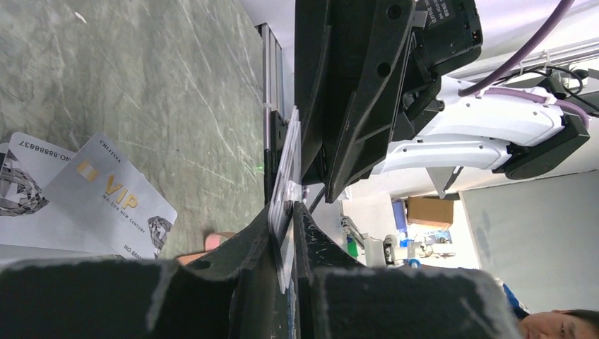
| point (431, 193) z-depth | 252 centimetres |
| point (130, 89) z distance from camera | 23 centimetres |
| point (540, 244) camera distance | 228 centimetres |
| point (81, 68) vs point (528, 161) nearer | point (81, 68) |
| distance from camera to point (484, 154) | 42 centimetres |
